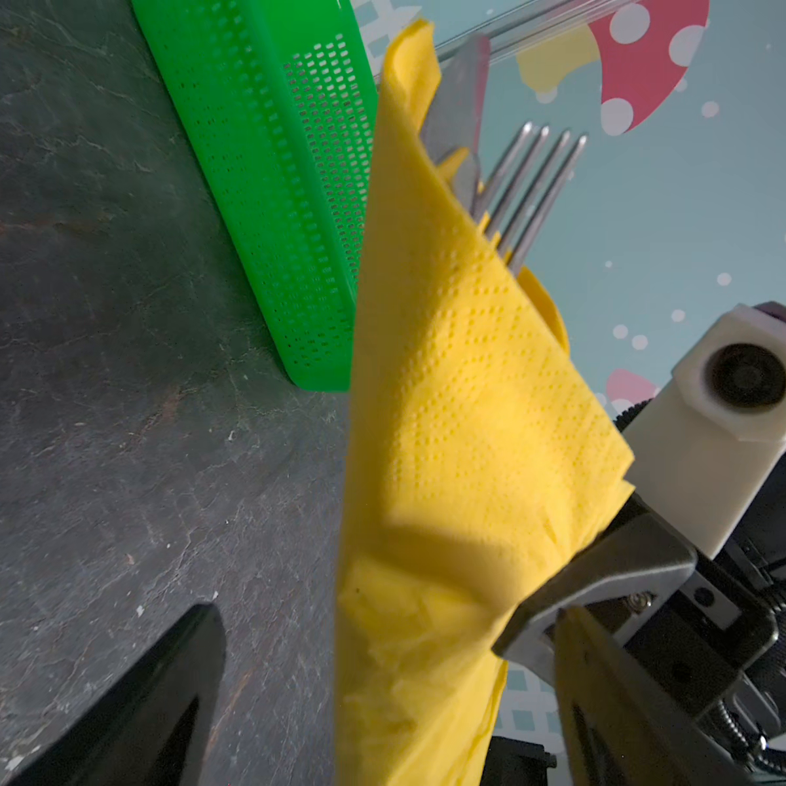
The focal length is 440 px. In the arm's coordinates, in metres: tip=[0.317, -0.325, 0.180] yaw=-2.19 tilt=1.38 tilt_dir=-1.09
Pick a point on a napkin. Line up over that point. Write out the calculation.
Napkin: at (456, 421)
Going straight down, the gripper lands at: (349, 636)
Offset right in the image ≈ -0.028 m (measured parallel to the ground, though from here the point appears right of the landing spot)
Offset up in the image ≈ 0.028 m
Image right, in the arm's axes = (cos(yaw), sin(yaw)) = (cos(-2.19), sin(-2.19)) = (-0.580, -0.814)
Image up, in the arm's axes = (-sin(yaw), cos(yaw)) = (0.814, -0.580)
Move = offset right × image right + offset up × image up = -0.028 × (-0.580, -0.814) + 0.028 × (0.814, -0.580) = (0.039, 0.007) m
New position = tip + move = (0.317, -0.325) + (0.039, 0.007) = (0.356, -0.318) m
Distance to move = √(0.039² + 0.007²) = 0.040 m
Lined up to begin with (within 0.02 m)? 0.040 ≥ 0.02, so no
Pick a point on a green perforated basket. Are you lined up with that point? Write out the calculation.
Green perforated basket: at (280, 204)
Going straight down, the gripper lands at: (349, 636)
Offset right in the image ≈ 0.048 m (measured parallel to the ground, though from here the point appears left of the landing spot)
Offset up in the image ≈ 0.255 m
Image right, in the arm's axes = (cos(yaw), sin(yaw)) = (cos(-2.19), sin(-2.19)) = (-0.580, -0.814)
Image up, in the arm's axes = (-sin(yaw), cos(yaw)) = (0.814, -0.580)
Move = offset right × image right + offset up × image up = 0.048 × (-0.580, -0.814) + 0.255 × (0.814, -0.580) = (0.180, -0.187) m
New position = tip + move = (0.317, -0.325) + (0.180, -0.187) = (0.497, -0.512) m
Distance to move = √(0.180² + (-0.187)²) = 0.260 m
Lined up (within 0.02 m)? 0.260 ≥ 0.02, so no
